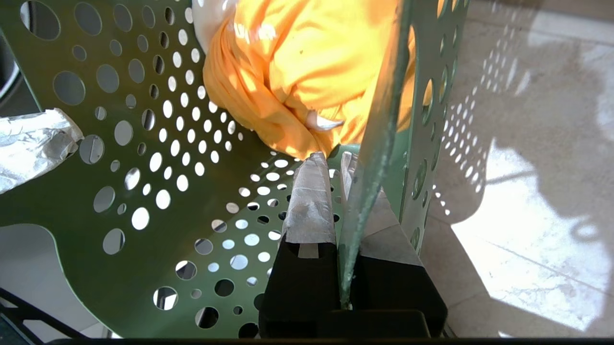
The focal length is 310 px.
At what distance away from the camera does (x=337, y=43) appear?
237 millimetres

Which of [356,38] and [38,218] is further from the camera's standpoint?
[356,38]

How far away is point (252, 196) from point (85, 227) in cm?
12.6

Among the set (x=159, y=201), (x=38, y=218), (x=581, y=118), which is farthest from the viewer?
(x=581, y=118)

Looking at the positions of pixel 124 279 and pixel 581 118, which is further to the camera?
pixel 581 118

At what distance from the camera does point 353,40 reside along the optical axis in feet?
0.778

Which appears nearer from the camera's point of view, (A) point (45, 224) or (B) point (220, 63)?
(A) point (45, 224)

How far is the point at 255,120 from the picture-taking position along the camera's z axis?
0.263 metres

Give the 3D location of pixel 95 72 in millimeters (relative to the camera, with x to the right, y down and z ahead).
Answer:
(-127, -59, 181)

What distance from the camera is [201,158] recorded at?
253 mm

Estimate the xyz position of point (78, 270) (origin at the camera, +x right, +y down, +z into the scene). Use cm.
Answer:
(-13.3, 5.6, 17.6)

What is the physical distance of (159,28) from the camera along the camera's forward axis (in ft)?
0.707

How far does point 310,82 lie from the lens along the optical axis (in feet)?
0.828

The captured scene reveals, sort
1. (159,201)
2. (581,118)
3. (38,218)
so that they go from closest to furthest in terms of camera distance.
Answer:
(38,218), (159,201), (581,118)

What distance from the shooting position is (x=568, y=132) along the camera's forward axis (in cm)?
40.6

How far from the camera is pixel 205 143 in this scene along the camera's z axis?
256mm

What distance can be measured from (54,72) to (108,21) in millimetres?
47

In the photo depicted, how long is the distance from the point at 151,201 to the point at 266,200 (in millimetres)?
96

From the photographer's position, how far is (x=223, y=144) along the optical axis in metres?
0.270

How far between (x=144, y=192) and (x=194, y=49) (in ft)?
0.385

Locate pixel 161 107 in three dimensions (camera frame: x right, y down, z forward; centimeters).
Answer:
(-10.7, -4.7, 22.1)

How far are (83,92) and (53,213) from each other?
2.75 inches

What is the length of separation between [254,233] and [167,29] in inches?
6.64
